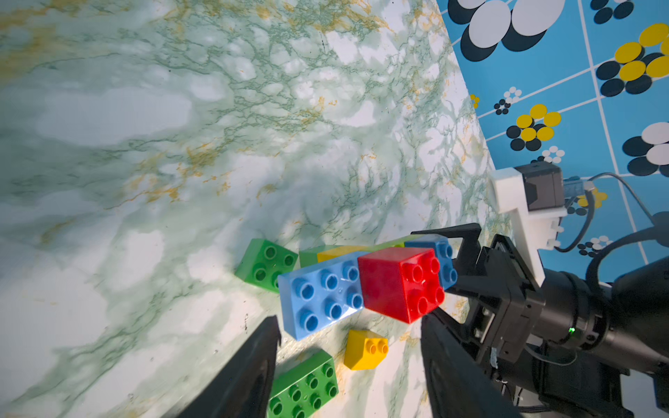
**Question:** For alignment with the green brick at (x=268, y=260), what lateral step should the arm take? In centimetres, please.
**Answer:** 5.8 centimeters left

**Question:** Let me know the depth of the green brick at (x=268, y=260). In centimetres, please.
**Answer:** ~17.8 centimeters

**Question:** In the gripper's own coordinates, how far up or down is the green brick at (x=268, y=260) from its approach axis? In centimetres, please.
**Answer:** 3.3 centimeters down

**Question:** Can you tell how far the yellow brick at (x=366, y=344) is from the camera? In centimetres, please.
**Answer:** ~23.2 centimeters

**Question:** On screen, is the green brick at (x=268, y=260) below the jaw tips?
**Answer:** no

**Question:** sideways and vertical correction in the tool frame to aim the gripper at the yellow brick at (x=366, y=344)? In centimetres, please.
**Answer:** 2.1 centimeters right and 13.9 centimeters down

